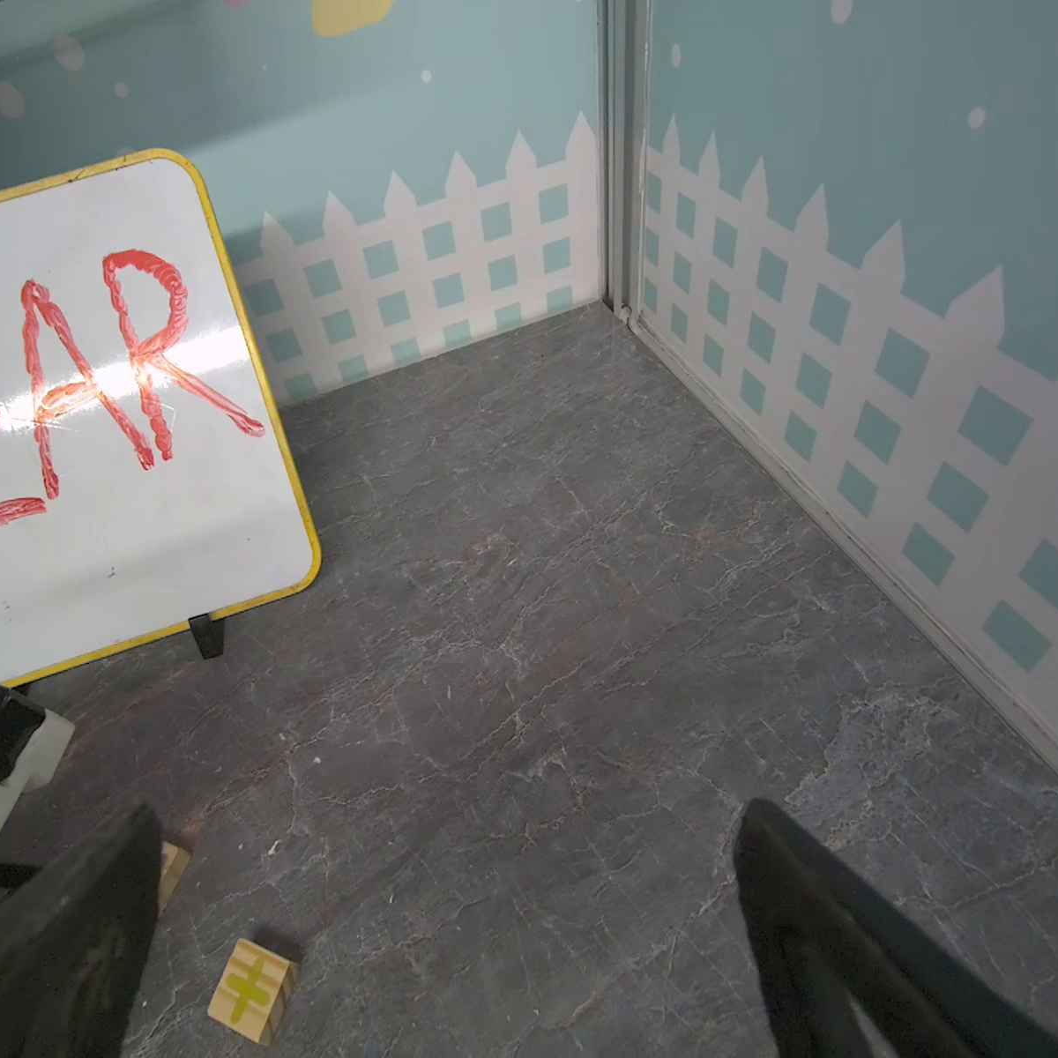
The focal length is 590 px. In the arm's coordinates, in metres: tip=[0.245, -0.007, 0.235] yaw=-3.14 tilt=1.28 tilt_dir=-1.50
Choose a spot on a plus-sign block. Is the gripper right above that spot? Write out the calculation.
Plus-sign block: at (260, 979)
Spot straight below the gripper: (559, 1054)
Offset right in the image ≈ -0.134 m
Offset up in the image ≈ 0.024 m
Image right, in the arm's axes = (cos(yaw), sin(yaw)) = (cos(-3.14), sin(-3.14)) = (-1.000, -0.002)
Image up, in the arm's axes = (-sin(yaw), cos(yaw)) = (0.002, -1.000)
Move = offset right * image right + offset up * image up = -0.134 * (-1.000, -0.002) + 0.024 * (0.002, -1.000) = (0.134, -0.024) m
New position = tip + move = (0.245, -0.007) + (0.134, -0.024) = (0.379, -0.031) m
Distance to move = sqrt(0.134^2 + (-0.024)^2) = 0.136 m
Lined up (within 0.02 m)? 0.136 >= 0.02, so no
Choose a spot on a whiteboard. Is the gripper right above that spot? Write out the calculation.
Whiteboard: at (113, 512)
Spot straight below the gripper: (559, 1054)
Offset right in the image ≈ -0.263 m
Offset up in the image ≈ 0.255 m
Image right, in the arm's axes = (cos(yaw), sin(yaw)) = (cos(-3.14), sin(-3.14)) = (-1.000, -0.002)
Image up, in the arm's axes = (-sin(yaw), cos(yaw)) = (0.002, -1.000)
Move = offset right * image right + offset up * image up = -0.263 * (-1.000, -0.002) + 0.255 * (0.002, -1.000) = (0.264, -0.254) m
New position = tip + move = (0.245, -0.007) + (0.264, -0.254) = (0.509, -0.261) m
Distance to move = sqrt(0.264^2 + (-0.254)^2) = 0.366 m
Lined up (within 0.02 m)? 0.366 >= 0.02, so no
